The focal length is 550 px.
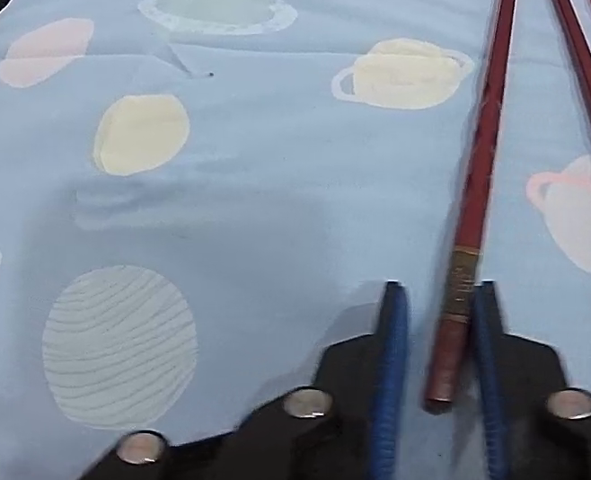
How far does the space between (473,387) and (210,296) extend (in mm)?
70

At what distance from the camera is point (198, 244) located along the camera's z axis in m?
0.154

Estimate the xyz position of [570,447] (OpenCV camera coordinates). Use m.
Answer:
(0.037, 0.031, 0.068)

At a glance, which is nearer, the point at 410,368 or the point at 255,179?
the point at 410,368

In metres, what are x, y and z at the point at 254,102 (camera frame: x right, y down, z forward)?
(-0.014, -0.044, 0.177)

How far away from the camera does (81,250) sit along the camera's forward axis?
0.526 feet

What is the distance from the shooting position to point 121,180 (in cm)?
17.0

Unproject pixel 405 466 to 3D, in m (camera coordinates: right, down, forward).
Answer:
(0.022, 0.051, 0.114)

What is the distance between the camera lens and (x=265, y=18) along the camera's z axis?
19.8 cm

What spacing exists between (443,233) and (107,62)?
0.145 metres

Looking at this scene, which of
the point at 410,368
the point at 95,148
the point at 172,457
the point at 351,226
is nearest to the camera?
the point at 172,457

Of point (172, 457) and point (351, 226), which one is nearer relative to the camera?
point (172, 457)

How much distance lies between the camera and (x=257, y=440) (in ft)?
0.256

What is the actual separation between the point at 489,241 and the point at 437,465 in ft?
0.194

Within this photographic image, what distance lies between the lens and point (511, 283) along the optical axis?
5.12 inches

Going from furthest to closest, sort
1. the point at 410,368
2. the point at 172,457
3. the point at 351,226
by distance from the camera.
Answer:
the point at 351,226 → the point at 410,368 → the point at 172,457

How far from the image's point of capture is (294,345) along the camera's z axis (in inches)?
5.28

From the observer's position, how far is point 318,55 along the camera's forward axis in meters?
0.183

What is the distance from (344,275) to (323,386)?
50 millimetres

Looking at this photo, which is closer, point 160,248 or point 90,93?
point 160,248

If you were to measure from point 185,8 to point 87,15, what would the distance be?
5.1 centimetres

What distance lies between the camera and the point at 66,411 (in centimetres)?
13.6

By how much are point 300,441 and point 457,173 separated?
97 millimetres
